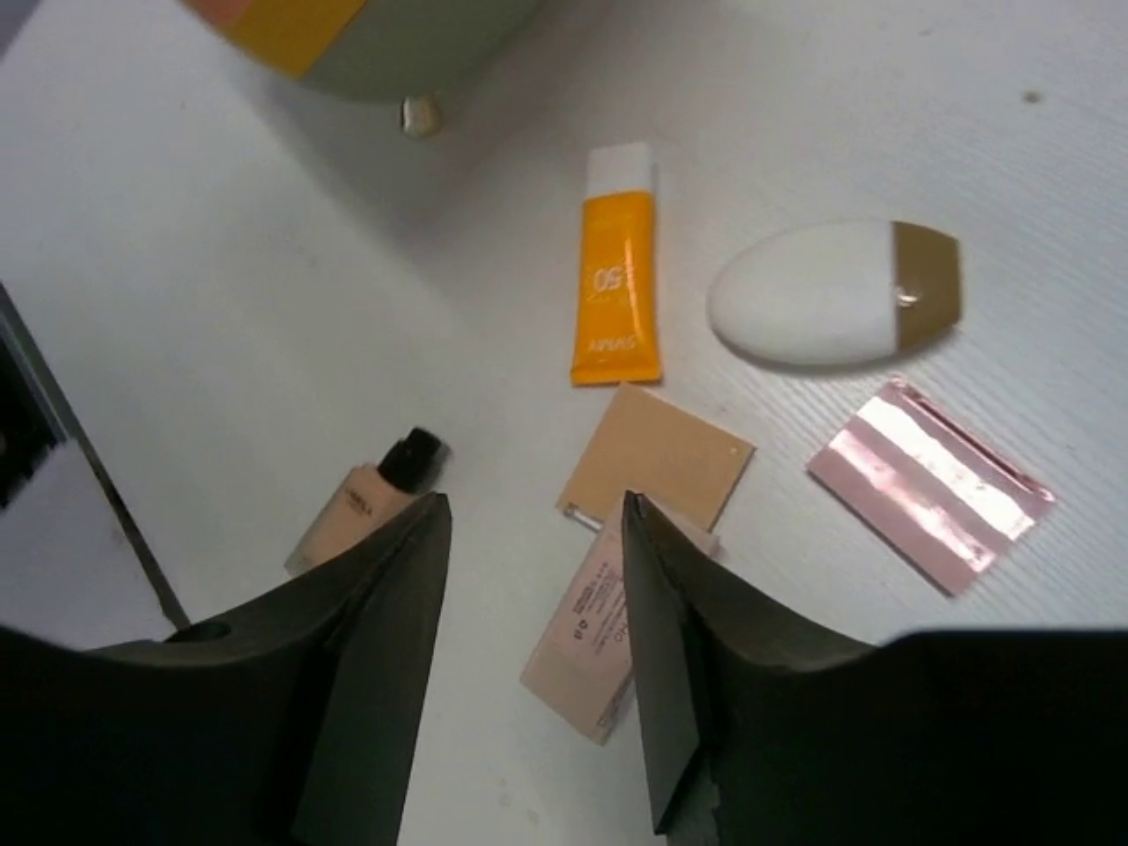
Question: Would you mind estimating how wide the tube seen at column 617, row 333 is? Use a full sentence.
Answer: The span of the tube seen at column 617, row 333 from edge to edge is 3.5 cm.

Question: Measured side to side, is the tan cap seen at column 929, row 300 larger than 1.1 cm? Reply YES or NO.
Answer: YES

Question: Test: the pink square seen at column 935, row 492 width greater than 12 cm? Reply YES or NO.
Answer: NO

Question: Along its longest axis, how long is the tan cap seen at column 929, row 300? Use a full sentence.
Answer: Taking its longest dimension, the tan cap seen at column 929, row 300 measures about 4.5 cm.

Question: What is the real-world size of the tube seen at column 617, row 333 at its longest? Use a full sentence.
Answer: The maximum extent of the tube seen at column 617, row 333 is roughly 11.6 cm.

